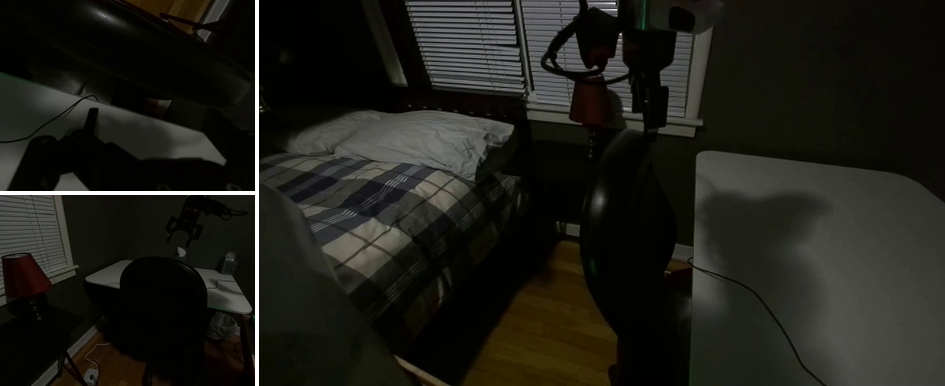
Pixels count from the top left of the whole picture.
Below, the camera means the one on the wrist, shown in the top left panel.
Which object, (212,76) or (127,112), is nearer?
(212,76)

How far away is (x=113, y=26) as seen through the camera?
19.5 cm

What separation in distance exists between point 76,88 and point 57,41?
0.616 meters

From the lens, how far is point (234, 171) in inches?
3.26

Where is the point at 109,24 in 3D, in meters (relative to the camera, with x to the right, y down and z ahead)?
(-0.018, -0.071, 0.194)

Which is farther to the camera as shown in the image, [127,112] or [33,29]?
[127,112]

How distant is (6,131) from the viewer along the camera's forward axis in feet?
1.539

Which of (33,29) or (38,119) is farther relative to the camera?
(38,119)

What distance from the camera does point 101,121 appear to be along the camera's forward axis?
0.528 m

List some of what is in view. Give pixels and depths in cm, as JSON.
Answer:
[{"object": "table", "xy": [0, 106], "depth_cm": 44.2}]

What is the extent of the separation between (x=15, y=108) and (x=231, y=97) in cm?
44.8

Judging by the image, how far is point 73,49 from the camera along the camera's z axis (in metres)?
0.210

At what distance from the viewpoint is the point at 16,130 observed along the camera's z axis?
475 mm

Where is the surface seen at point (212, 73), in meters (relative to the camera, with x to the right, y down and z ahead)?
(0.098, -0.026, 0.234)

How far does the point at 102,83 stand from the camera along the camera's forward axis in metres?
0.858

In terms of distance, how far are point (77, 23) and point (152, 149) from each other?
0.503 meters

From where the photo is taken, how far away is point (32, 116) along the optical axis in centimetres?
47.2

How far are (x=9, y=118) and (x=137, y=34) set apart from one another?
1.352ft
